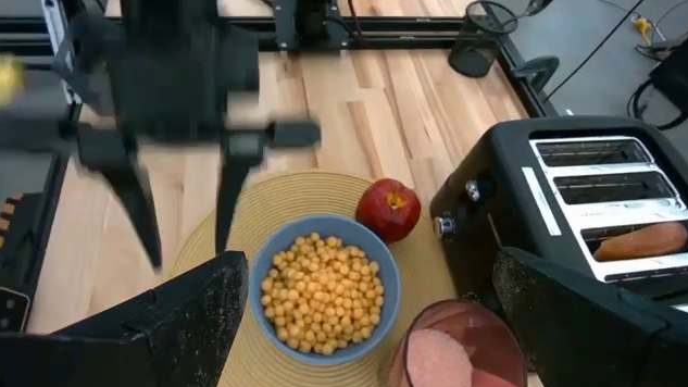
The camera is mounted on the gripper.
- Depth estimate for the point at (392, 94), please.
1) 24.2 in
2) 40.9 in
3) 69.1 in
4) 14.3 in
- 1
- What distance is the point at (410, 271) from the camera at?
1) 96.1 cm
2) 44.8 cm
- 2
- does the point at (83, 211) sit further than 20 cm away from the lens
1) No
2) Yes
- 2
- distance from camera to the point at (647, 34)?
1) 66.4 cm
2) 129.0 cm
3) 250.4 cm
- 3
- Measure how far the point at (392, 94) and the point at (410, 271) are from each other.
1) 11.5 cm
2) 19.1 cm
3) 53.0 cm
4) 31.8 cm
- 4
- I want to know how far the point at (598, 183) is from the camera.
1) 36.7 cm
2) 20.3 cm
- 1
